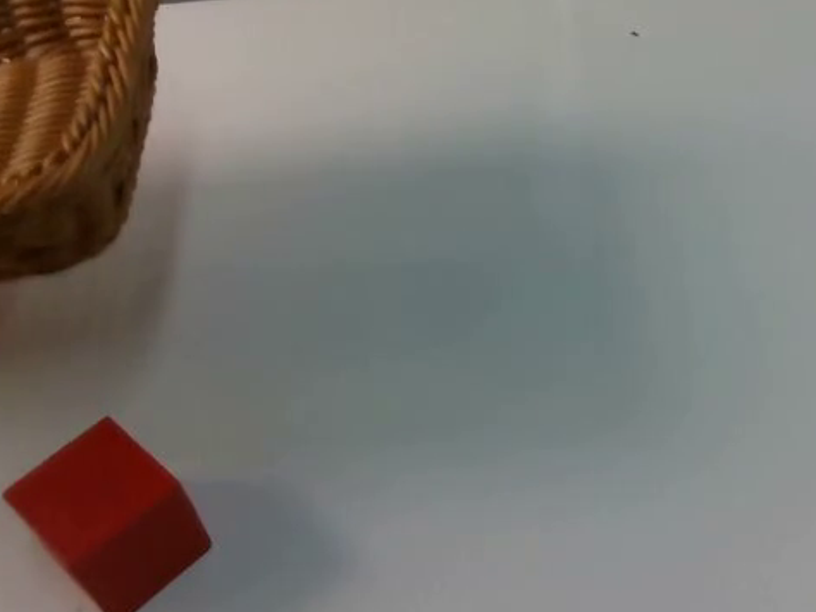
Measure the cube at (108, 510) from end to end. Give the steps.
Real size ≈ 6.7 cm
Opposite edges: (58, 451), (169, 581)
Size in pixels = √((169 - 58)² + (581 - 451)²) = 171 px
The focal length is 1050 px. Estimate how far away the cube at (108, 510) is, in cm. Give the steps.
Depth = focal length × real size / size in pixels = 1050 × 6.7 / 171 = 41.1 cm
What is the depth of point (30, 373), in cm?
51.0
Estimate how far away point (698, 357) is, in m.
0.496
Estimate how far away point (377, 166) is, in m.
0.600
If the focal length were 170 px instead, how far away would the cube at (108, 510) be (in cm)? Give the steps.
Depth = focal length × real size / size in pixels = 170 × 6.7 / 171 = 6.7 cm
